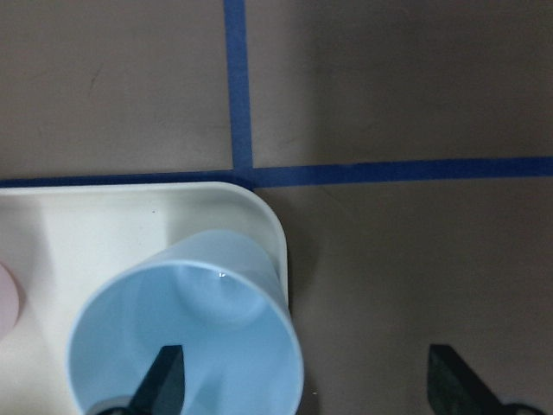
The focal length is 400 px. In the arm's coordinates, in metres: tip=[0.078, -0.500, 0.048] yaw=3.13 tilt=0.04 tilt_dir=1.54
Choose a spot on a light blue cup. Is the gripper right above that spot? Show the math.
Light blue cup: at (217, 321)
Where the gripper would land: (302, 301)
Error right in the picture ≈ -0.046 m
Error up in the picture ≈ -0.009 m
Picture right, in the arm's axes = (cos(yaw), sin(yaw)) = (cos(3.13), sin(3.13)) = (-1.000, 0.012)
Picture up, in the arm's axes = (-sin(yaw), cos(yaw)) = (-0.012, -1.000)
Move = error right * picture right + error up * picture up = -0.046 * (-1.000, 0.012) + (-0.009) * (-0.012, -1.000) = (0.046, 0.008) m
New position = tip + move = (0.078, -0.500) + (0.046, 0.008) = (0.124, -0.492) m
Length of the move = sqrt(0.046^2 + 0.008^2) = 0.047 m
Lined up (within 0.02 m)? 0.047 >= 0.02, so no
